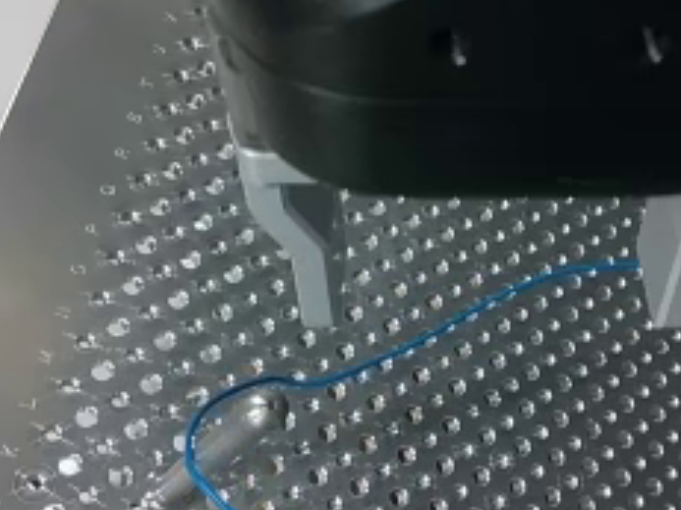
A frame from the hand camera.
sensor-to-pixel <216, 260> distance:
41.9 cm
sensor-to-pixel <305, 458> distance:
39.9 cm
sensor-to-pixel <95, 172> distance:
41.5 cm
